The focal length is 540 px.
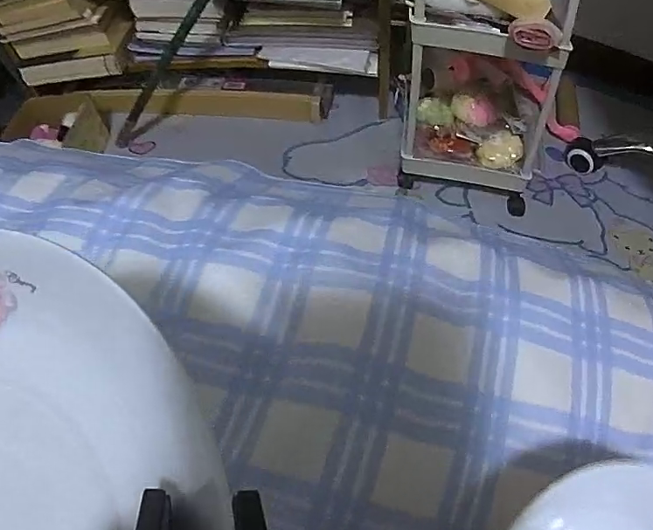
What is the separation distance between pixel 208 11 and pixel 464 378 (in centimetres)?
77.5

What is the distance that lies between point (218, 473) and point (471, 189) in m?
0.787

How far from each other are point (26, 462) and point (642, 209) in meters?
0.966

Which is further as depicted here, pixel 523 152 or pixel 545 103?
pixel 523 152

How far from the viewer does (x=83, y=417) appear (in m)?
0.130

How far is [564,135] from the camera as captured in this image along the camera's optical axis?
2.893 feet

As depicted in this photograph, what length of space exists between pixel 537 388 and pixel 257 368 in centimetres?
12.3

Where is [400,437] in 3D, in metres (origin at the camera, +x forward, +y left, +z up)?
(0.205, -0.031, -0.066)

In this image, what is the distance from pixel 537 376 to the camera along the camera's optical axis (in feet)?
0.731

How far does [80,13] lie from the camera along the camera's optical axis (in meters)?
0.759

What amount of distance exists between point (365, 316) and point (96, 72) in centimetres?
83.7

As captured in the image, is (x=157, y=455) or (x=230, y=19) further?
(x=230, y=19)

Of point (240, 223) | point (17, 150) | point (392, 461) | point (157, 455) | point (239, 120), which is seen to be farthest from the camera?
point (239, 120)

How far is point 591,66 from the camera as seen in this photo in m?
0.997

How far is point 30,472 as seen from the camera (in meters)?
0.128

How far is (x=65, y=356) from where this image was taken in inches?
5.25

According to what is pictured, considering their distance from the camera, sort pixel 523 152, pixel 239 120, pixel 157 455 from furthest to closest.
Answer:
pixel 239 120 > pixel 523 152 > pixel 157 455

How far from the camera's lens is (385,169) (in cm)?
85.0

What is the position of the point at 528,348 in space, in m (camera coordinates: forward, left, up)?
(0.231, -0.093, -0.034)

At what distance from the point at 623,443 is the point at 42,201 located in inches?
12.97

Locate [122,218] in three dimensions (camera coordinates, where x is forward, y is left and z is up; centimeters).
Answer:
(27.2, 10.7, 2.7)

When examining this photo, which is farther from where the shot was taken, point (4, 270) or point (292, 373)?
point (292, 373)

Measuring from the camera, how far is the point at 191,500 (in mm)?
105
